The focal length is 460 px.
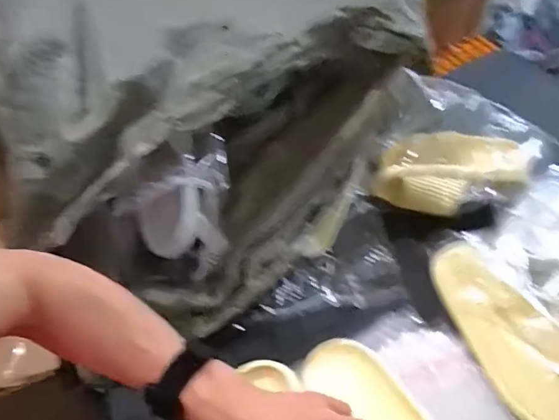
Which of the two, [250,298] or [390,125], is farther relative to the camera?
[390,125]

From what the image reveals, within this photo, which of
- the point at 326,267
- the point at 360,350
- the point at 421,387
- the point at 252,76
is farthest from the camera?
the point at 326,267

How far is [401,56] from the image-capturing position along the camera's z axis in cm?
71.4

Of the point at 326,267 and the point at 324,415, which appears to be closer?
the point at 324,415

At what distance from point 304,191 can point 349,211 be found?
0.09 meters

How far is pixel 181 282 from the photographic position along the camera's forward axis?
58.9 centimetres

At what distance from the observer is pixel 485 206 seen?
2.127 feet

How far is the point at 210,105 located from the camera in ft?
1.76

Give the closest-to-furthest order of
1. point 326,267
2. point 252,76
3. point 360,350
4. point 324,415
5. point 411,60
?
point 324,415
point 360,350
point 252,76
point 326,267
point 411,60

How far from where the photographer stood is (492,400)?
489mm

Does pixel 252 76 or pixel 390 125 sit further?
pixel 390 125

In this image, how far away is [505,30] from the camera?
184.4 centimetres

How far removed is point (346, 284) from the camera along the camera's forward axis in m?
0.64

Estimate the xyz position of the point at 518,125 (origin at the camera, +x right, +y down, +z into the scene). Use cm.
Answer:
(37.2, -13.1, 70.0)

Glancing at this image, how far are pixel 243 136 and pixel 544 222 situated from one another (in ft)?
1.47

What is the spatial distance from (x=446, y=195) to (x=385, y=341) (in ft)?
0.75

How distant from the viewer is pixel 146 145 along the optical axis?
0.52 meters

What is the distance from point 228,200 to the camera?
0.70 meters

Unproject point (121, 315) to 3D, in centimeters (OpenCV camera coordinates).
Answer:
(-12.0, 8.0, 34.9)

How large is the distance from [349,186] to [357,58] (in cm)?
18.9

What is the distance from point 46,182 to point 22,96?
112mm

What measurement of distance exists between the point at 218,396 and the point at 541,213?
0.51 metres

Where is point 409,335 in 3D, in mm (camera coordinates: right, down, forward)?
(155, 149, 533)
